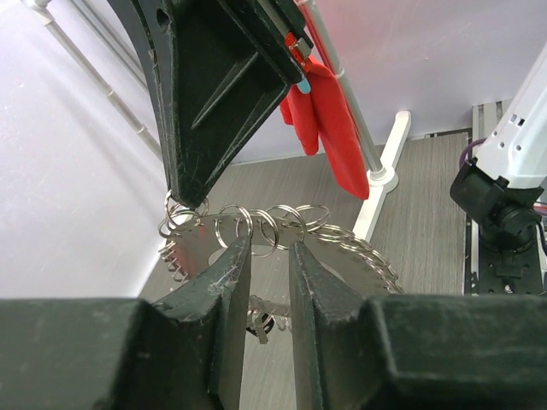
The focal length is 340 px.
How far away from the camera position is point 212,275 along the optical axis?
0.323 feet

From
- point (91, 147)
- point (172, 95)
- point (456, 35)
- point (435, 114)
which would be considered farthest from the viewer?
point (91, 147)

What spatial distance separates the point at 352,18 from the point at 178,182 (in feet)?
1.939

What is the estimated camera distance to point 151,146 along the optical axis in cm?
80.5

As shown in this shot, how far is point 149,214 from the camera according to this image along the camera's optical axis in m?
0.891

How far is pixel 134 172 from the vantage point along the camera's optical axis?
85.8 cm

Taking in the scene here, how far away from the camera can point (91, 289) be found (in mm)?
759

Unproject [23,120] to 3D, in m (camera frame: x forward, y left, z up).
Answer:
(0.664, 0.502, 0.172)

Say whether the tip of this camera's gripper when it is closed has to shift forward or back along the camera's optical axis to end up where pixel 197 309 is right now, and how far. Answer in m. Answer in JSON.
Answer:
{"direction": "back", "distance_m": 0.079}

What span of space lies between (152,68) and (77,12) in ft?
2.654

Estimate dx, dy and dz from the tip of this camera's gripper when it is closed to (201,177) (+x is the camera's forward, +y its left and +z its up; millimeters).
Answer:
(9, 32, 31)

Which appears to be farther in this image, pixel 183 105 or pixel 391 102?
pixel 391 102

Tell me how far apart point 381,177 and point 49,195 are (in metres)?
0.678

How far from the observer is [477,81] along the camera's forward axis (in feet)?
2.053

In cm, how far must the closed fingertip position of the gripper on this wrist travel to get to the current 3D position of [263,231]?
1.7

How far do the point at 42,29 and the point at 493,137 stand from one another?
852mm

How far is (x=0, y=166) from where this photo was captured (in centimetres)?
63.1

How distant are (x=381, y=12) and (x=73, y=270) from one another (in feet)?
2.644

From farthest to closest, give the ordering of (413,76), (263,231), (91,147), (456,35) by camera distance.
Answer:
1. (91,147)
2. (413,76)
3. (456,35)
4. (263,231)

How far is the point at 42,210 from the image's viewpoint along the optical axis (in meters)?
0.685

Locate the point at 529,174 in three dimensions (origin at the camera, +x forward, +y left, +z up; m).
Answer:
(0.359, -0.278, 0.035)

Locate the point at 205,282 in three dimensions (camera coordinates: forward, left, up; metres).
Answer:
(0.093, 0.019, -0.021)

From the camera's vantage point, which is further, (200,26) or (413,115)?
(413,115)

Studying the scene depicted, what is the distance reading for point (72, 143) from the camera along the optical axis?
0.737 meters

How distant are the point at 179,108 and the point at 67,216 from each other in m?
0.709

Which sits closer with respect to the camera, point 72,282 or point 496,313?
point 496,313

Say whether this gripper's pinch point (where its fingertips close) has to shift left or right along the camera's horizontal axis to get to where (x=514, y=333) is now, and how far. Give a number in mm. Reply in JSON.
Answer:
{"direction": "right", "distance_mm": 26}
